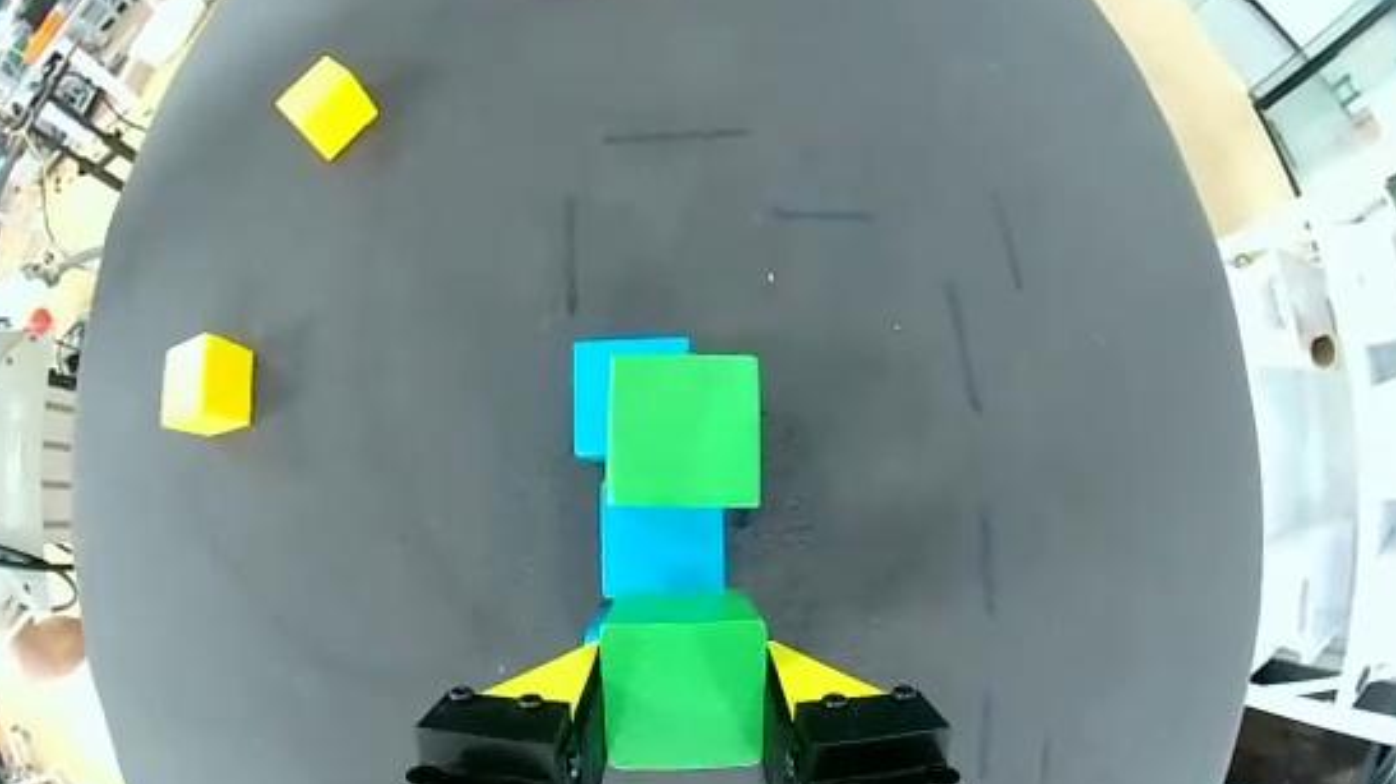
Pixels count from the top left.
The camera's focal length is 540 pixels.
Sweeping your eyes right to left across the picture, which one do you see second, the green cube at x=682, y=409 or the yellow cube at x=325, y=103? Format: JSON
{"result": "the yellow cube"}
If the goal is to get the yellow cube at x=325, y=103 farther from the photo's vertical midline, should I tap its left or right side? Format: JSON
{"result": "right"}
